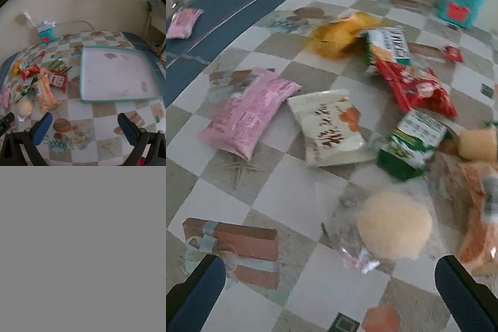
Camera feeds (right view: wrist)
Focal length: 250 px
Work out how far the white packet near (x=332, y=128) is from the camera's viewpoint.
around 24.7cm
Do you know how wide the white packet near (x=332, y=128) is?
around 6.1cm
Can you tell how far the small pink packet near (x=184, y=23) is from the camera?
around 33.1cm
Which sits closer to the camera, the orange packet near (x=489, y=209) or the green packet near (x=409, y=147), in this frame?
the orange packet
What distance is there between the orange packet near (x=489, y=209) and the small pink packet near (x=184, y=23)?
around 54.2cm
